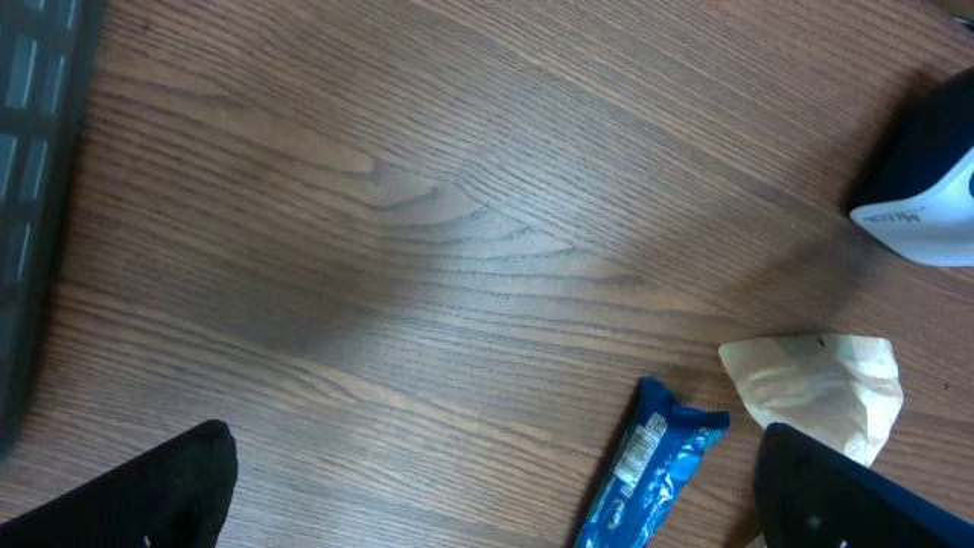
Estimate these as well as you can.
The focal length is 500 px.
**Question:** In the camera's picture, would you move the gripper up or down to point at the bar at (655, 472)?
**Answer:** Down

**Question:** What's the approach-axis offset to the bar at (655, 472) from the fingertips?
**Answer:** 6.1 in

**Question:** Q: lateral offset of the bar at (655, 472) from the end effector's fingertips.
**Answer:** 4.1 in right

